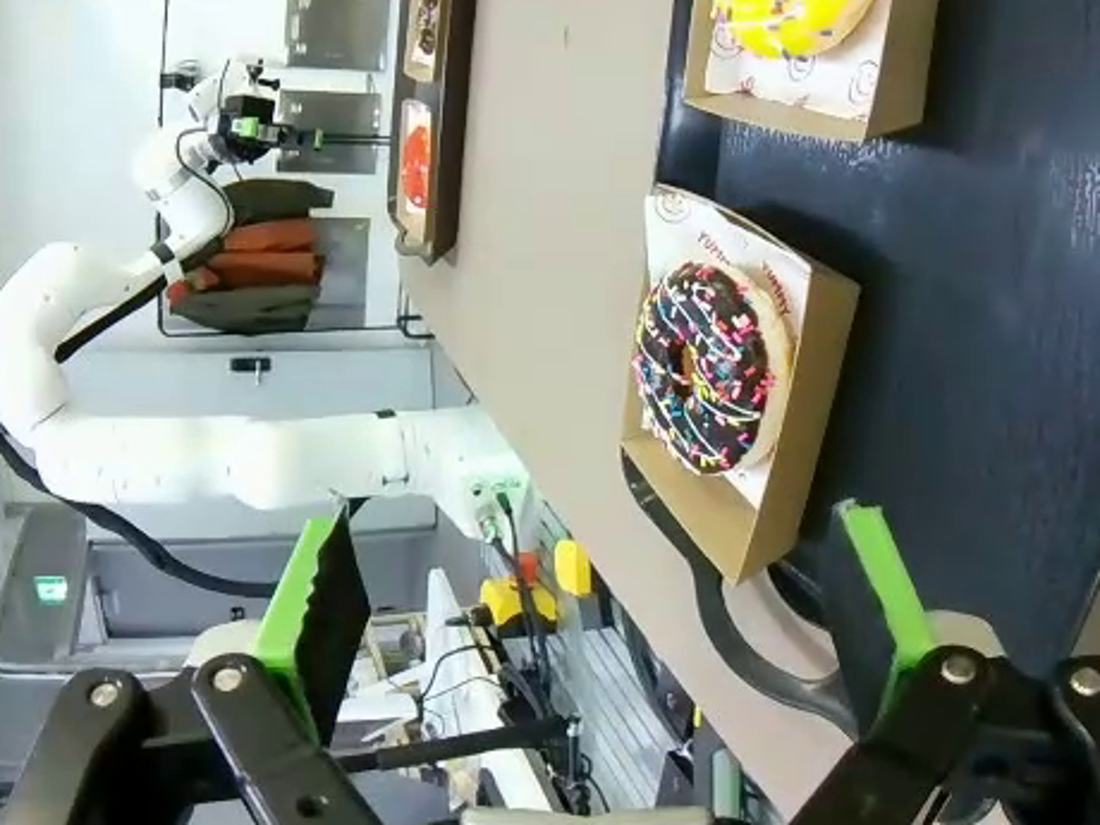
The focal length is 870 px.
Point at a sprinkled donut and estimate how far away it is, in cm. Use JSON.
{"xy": [711, 335], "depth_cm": 36.1}
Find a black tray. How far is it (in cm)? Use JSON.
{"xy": [1019, 235], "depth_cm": 25.5}
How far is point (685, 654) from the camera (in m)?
0.47
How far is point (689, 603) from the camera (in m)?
0.46
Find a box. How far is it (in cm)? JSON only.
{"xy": [862, 89], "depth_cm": 30.3}
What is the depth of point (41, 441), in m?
0.88
